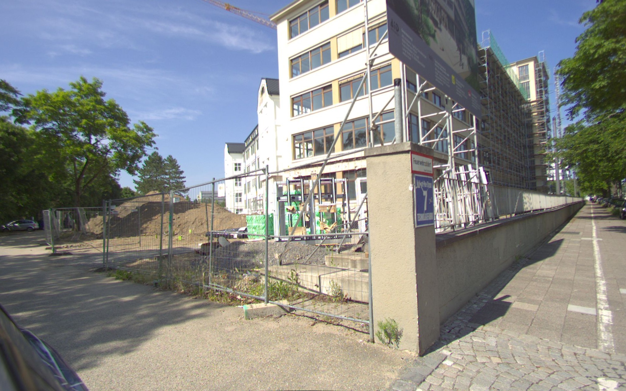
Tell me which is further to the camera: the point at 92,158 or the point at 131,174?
the point at 131,174

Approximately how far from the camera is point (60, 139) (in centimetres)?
2588

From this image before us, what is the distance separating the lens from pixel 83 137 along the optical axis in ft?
74.8

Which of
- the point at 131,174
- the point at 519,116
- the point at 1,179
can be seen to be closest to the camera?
the point at 131,174

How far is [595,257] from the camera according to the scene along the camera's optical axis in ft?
25.7

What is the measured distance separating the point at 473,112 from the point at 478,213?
9.90 feet

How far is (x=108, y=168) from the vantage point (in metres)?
22.9

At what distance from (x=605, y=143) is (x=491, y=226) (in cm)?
2006

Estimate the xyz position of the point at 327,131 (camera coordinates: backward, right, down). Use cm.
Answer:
(-3097, 186, -580)

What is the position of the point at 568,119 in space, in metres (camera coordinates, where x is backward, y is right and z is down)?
(-21.87, 17.51, -4.91)

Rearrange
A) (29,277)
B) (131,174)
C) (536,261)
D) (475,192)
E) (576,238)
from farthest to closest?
(131,174) → (576,238) → (29,277) → (536,261) → (475,192)

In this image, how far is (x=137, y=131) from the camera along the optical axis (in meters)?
25.9

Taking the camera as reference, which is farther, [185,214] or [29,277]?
[185,214]

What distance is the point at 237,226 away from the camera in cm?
2072

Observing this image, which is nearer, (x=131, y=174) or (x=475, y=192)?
(x=475, y=192)

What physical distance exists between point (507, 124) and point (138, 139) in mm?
54755

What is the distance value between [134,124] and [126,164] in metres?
3.08

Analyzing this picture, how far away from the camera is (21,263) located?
476 inches

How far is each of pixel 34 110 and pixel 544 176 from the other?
3164 inches

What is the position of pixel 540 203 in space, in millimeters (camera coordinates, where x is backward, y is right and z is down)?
(-12193, 8709, 324)

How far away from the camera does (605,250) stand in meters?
8.94

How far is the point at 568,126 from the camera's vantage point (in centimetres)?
2046

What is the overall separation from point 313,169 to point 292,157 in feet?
10.4
